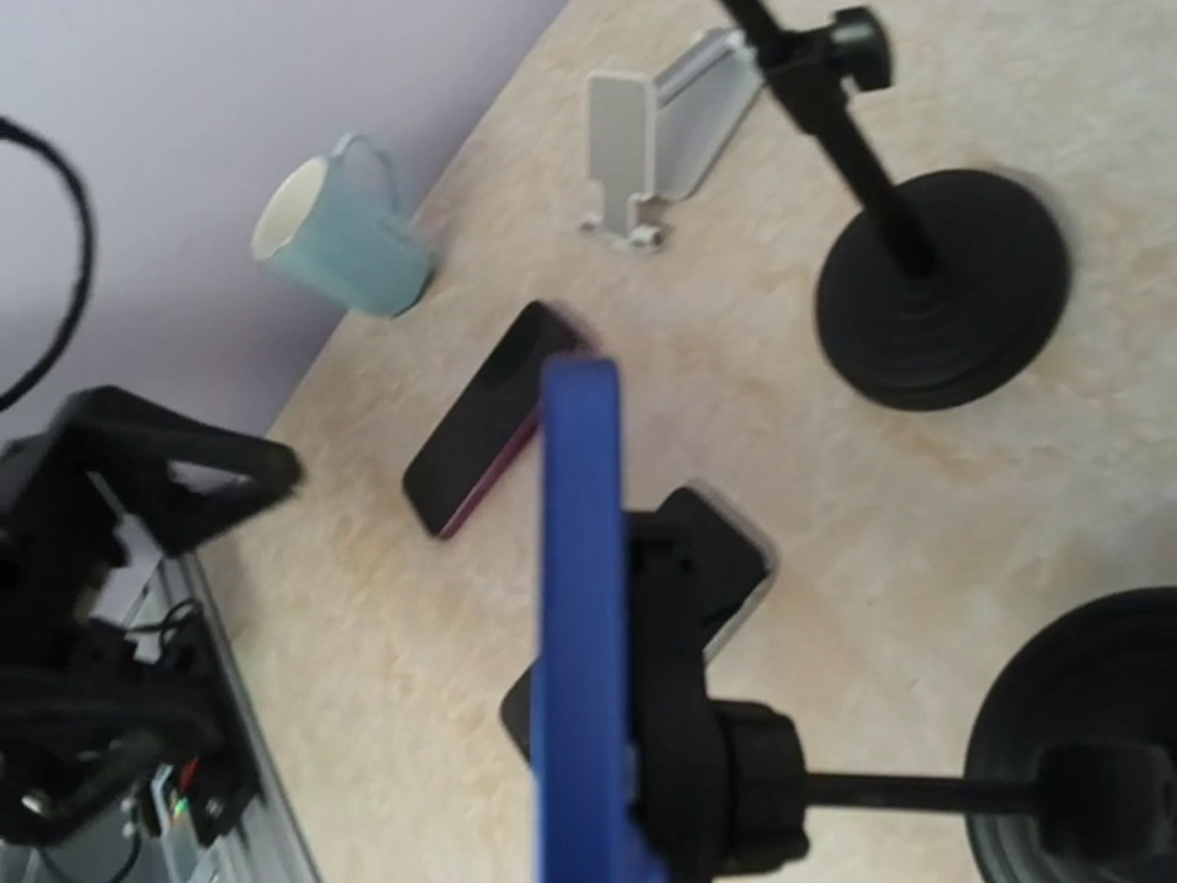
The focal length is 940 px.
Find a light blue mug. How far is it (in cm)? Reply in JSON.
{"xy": [337, 240], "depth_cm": 61.0}
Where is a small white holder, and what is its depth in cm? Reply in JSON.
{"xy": [635, 120], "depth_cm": 49.4}
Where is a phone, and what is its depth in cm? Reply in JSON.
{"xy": [491, 422], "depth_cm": 53.9}
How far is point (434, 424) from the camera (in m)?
0.596
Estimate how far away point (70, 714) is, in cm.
20.9
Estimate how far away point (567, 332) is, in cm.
52.6
